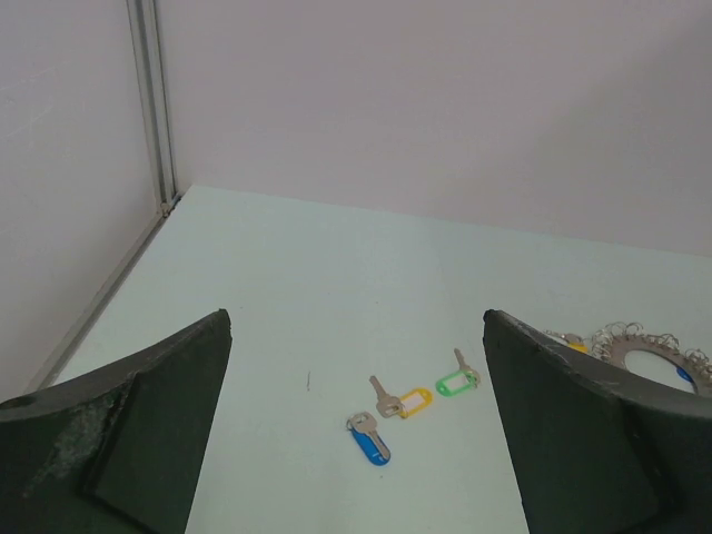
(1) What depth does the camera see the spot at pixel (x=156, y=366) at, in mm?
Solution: about 97 mm
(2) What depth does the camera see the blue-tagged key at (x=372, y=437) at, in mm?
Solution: about 417 mm
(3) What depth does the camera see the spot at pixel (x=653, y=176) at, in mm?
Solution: about 716 mm
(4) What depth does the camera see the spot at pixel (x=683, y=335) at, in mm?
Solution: about 618 mm
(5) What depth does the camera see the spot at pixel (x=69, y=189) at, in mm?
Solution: about 483 mm
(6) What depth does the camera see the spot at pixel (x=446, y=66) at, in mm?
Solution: about 618 mm
